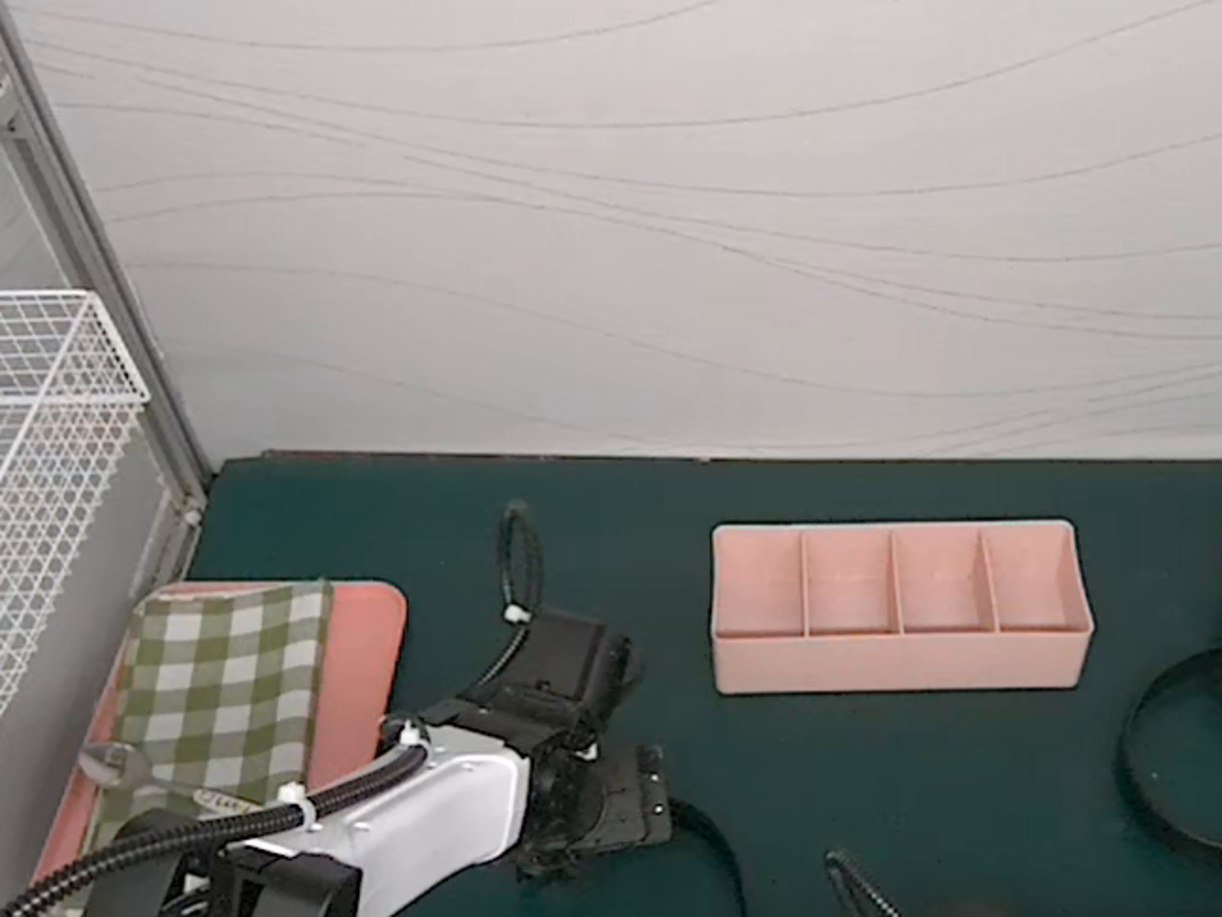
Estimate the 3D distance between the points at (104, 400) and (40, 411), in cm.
7.3
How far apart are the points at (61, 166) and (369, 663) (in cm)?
42.9
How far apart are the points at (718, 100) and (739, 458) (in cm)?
35.2
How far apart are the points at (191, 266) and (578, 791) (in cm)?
62.8
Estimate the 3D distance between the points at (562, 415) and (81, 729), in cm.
45.7
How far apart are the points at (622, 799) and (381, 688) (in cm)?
29.3
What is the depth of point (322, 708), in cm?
106.6
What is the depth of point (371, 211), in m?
1.04
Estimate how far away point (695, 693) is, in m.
1.08
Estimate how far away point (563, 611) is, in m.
0.79
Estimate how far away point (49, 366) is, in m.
0.72
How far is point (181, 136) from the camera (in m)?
1.01
